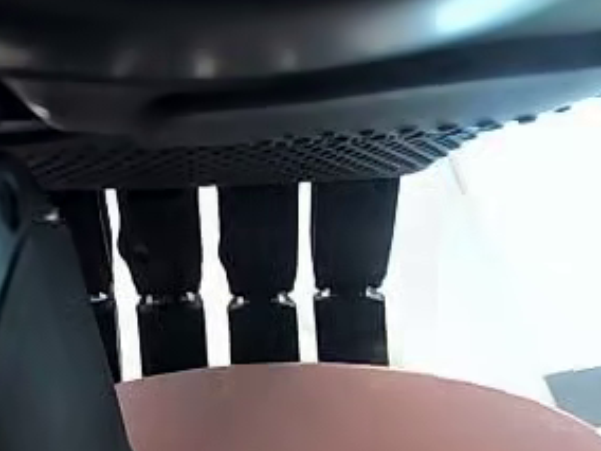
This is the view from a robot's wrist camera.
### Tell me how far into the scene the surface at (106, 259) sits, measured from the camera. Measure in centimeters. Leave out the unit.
10.5

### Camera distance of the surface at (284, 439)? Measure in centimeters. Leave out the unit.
11.0

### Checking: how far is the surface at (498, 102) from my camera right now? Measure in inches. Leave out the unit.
2.7

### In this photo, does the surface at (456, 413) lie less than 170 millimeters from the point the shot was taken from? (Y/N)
Y.

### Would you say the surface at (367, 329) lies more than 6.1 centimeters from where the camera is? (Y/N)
Y.

